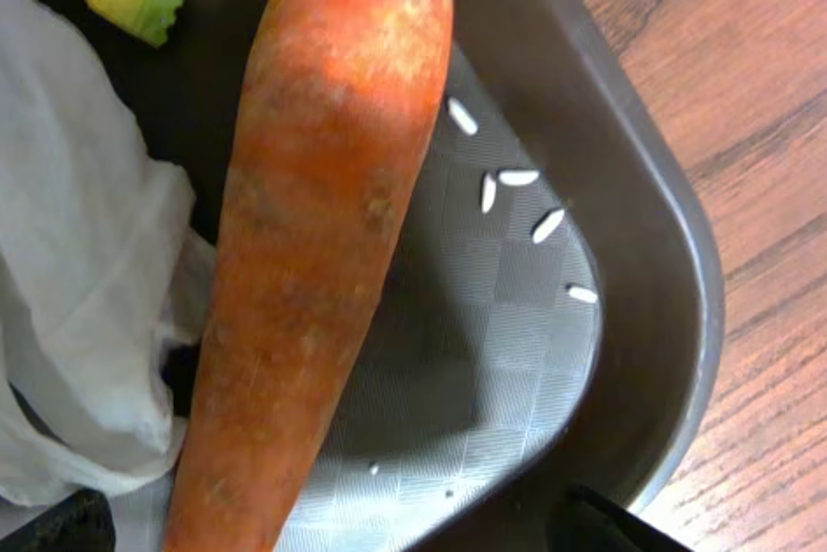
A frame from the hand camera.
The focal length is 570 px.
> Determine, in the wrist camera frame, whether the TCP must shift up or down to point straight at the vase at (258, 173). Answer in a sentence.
I can't spot any vase.
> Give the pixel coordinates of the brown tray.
(643, 263)
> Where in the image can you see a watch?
There isn't a watch in this view.
